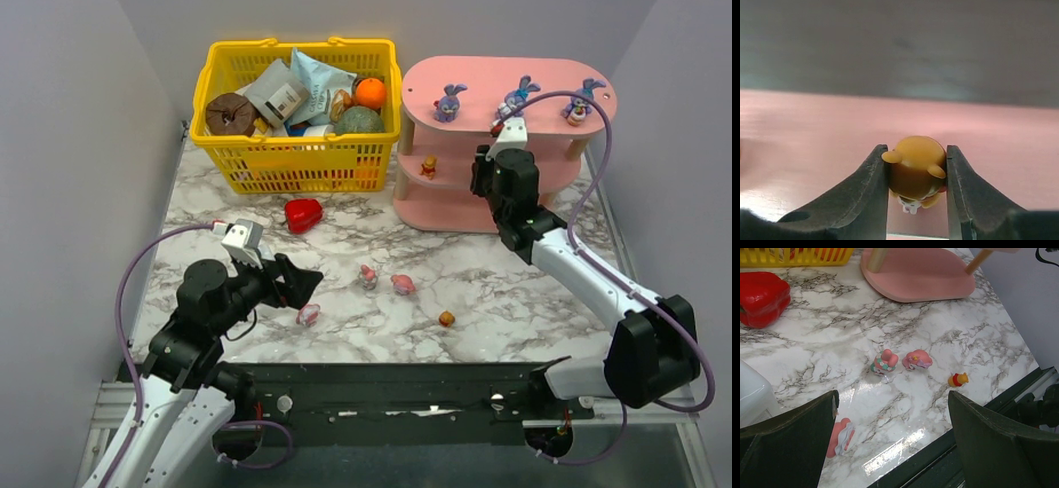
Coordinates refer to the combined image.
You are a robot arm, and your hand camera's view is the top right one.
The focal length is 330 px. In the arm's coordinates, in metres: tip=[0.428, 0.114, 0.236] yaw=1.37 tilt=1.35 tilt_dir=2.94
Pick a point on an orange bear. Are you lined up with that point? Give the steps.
Orange bear: at (916, 175)
Where the gripper would land if lowered straight down: (919, 154)
Error right in the image ≈ 0.000 m
Error up in the image ≈ -0.014 m
Image right, in the arm's axes = (cos(yaw), sin(yaw)) = (cos(1.37), sin(1.37)) = (0.199, 0.980)
Image up, in the arm's axes = (-sin(yaw), cos(yaw)) = (-0.980, 0.199)
Move = error right × image right + error up × image up = 0.000 × (0.199, 0.980) + (-0.014) × (-0.980, 0.199) = (0.014, -0.003) m
New position = tip + move = (0.428, 0.114) + (0.014, -0.003) = (0.442, 0.111) m
Length of the move = √(0.014² + (-0.003)²) = 0.014 m
Lined up (within 0.02 m)? 0.014 < 0.02, so yes
